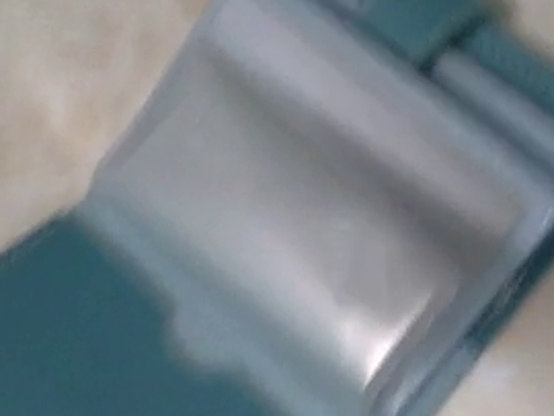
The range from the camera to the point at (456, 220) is 18 centimetres.
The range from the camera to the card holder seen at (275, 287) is 20 centimetres.
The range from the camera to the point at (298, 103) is 20 centimetres.
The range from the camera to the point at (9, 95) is 24 centimetres.
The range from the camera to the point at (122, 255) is 21 centimetres.
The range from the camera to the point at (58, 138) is 23 centimetres.
